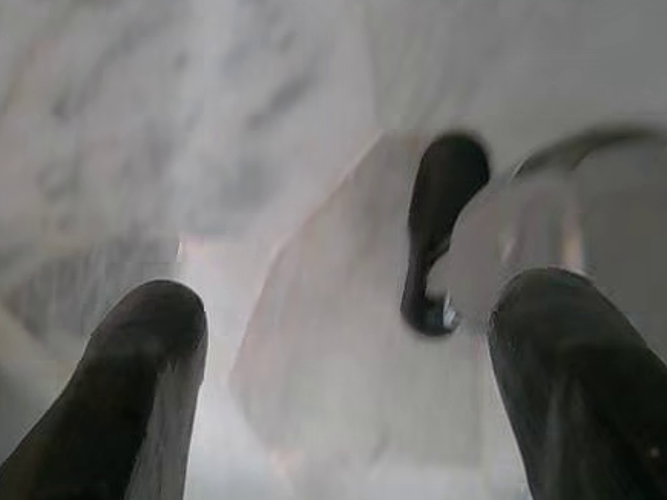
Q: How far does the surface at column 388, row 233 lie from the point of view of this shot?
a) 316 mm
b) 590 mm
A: b
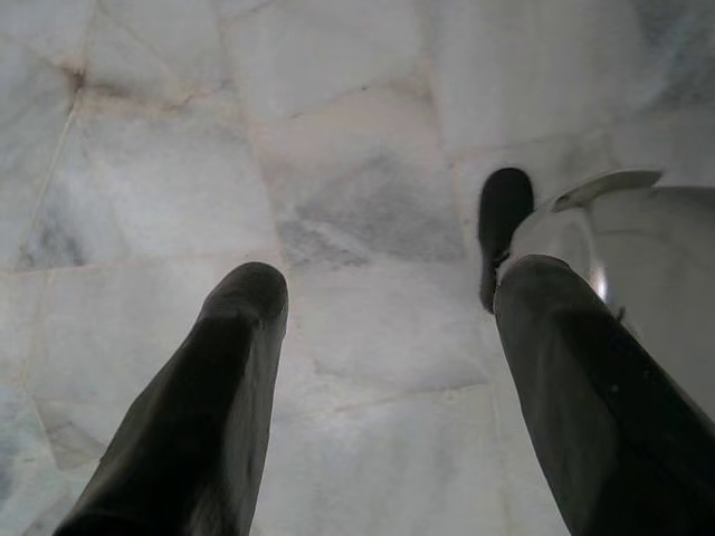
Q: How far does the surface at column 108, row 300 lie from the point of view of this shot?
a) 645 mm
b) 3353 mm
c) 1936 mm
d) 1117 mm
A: a
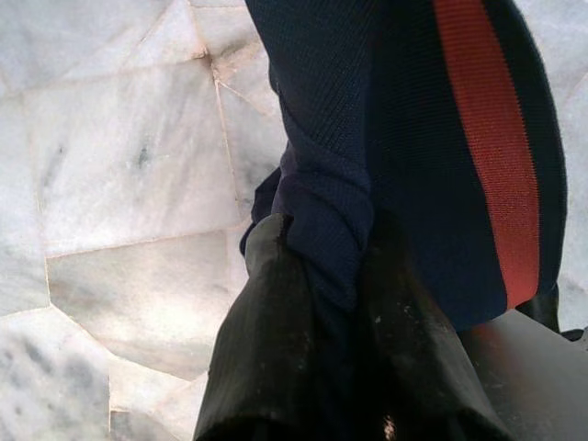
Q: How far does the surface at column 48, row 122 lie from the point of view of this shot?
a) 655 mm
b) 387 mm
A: a
